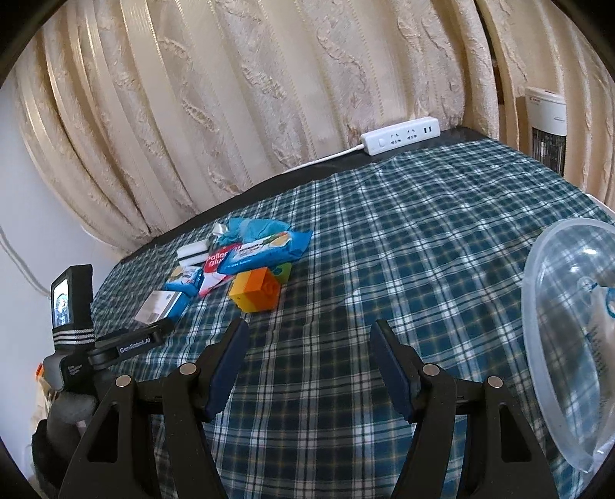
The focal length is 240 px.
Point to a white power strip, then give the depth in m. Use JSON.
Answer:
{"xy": [400, 136], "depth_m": 0.419}

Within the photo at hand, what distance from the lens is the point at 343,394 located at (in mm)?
145

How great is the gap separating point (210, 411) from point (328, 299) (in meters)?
0.163

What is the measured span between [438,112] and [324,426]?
593 mm

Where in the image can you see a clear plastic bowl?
[554, 388]

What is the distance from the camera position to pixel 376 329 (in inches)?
4.09

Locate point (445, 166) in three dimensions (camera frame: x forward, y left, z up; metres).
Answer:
(0.309, -0.217, 0.148)

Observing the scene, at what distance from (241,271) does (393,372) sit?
0.653ft

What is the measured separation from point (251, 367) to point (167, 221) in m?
0.561

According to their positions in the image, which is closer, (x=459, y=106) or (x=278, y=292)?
(x=278, y=292)

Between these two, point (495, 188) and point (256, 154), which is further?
point (256, 154)

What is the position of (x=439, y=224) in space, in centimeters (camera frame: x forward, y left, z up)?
(22.6, -14.1, 3.9)

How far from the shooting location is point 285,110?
410 millimetres

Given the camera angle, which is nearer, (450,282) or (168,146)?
(450,282)

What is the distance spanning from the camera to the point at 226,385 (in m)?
0.077

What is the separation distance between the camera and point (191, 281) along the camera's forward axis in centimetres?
29.7

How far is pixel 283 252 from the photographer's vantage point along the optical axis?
0.242 meters

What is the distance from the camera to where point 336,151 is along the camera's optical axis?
1.589 feet

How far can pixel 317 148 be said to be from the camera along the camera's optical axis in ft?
1.569
